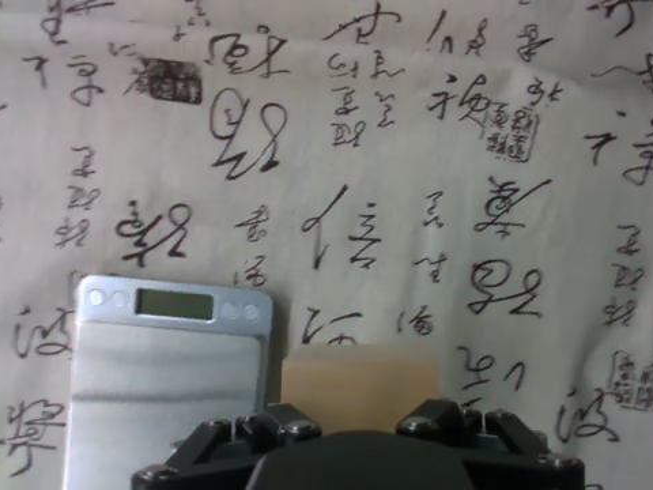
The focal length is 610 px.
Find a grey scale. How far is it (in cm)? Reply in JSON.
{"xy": [165, 368], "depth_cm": 33.4}
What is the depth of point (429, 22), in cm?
34.5
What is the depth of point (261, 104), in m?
0.344
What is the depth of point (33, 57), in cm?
33.6
